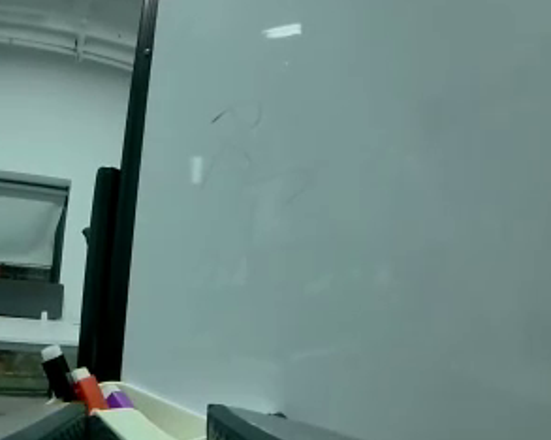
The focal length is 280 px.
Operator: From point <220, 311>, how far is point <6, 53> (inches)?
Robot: 104.3in.
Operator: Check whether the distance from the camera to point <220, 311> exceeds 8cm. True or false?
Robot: True.
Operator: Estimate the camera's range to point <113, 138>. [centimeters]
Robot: 192.2cm.
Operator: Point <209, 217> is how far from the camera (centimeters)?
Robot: 17.1cm.
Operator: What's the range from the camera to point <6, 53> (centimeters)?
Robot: 140.8cm.
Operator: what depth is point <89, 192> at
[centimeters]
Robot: 174.4cm.
